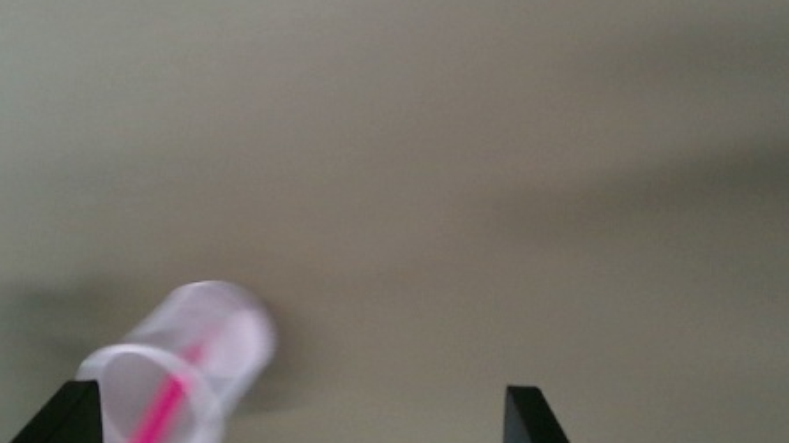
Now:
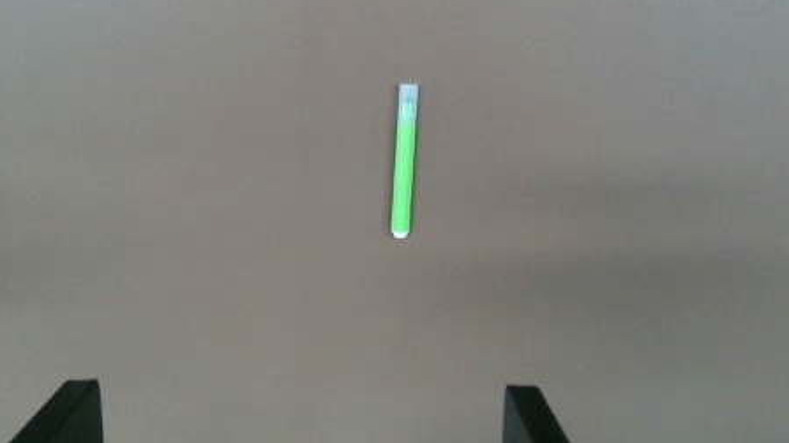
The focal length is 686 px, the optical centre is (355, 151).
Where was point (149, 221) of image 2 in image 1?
[622, 288]
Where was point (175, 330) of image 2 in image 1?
[678, 427]
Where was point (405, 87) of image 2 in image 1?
out of view
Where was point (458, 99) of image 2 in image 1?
out of view
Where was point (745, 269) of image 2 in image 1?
out of view
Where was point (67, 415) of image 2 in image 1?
on the gripper
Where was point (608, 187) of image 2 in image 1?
out of view
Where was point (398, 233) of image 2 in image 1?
out of view
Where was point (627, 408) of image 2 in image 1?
out of view
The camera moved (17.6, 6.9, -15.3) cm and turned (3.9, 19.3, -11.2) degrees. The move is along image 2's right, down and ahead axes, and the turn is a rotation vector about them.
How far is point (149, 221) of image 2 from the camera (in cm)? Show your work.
In image 1: (622, 288)
Lens distortion: small
Without the rotation = (622, 288) rotated by (-3.9, -19.3, 11.2) degrees = (348, 353)
Parallax in x = 348 - 149 = 199 px
Pixels from centre = 348 - 355 = -7 px
Depth = (focal length * move right - pixels from centre * move ahead) / parallax = (686 * 17.6 - (-7) * (-15.3)) / 199 = (12073.6 - 107.1) / 199 = 11966.5 / 199 = 60.1 cm
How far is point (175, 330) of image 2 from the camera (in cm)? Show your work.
In image 1: (678, 427)
Lens distortion: small
Without the rotation = (678, 427) rotated by (-3.9, -19.3, 11.2) degrees = (374, 491)
Parallax in x = 374 - 175 = 199 px
Pixels from centre = 374 - 355 = 19 px
Depth = (focal length * move right - pixels from centre * move ahead) / parallax = (686 * 17.6 - 19 * (-15.3)) / 199 = (12073.6 - (-290.7)) / 199 = 12364.3 / 199 = 62.1 cm
